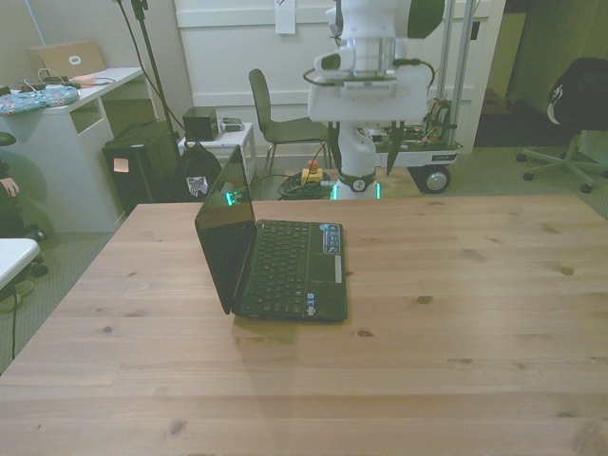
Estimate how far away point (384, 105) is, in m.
0.62
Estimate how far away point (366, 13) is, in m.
0.55
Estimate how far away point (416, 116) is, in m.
0.62
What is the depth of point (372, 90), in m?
0.62
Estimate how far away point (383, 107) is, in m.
0.63
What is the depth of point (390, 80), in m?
0.61
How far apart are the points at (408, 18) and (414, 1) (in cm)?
2.5
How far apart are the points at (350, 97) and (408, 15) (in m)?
0.16
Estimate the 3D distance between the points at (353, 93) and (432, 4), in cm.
18.8
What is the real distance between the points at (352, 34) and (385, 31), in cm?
4.9
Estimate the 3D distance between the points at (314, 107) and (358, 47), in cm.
11.7
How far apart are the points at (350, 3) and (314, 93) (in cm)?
14.0
